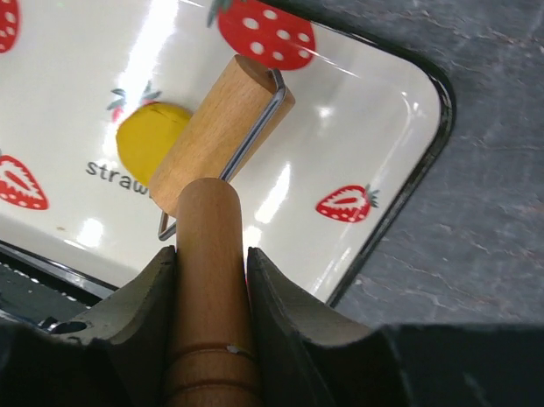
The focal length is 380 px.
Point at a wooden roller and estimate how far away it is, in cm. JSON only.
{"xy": [238, 98], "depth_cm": 17.8}
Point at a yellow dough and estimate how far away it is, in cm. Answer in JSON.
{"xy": [148, 133], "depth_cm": 28.1}
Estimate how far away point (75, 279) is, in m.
0.37
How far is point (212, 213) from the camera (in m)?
0.14
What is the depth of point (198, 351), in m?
0.10
